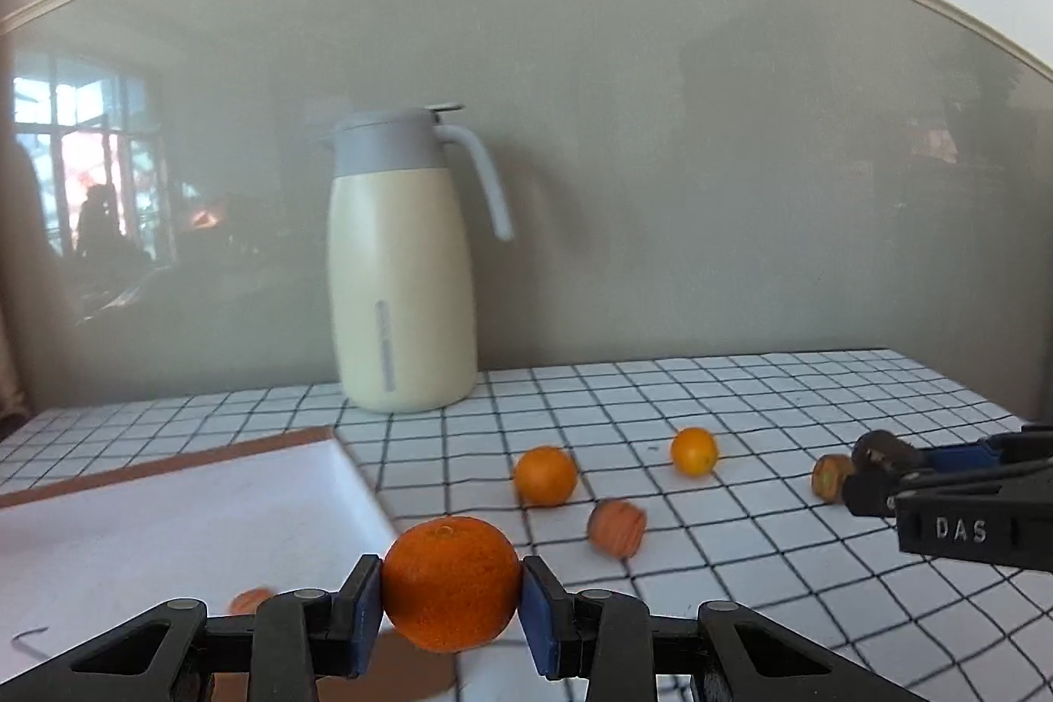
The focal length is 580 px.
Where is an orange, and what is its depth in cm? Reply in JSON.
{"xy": [450, 578], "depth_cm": 13.0}
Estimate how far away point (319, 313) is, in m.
0.626
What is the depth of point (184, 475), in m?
0.356
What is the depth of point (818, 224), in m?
0.591
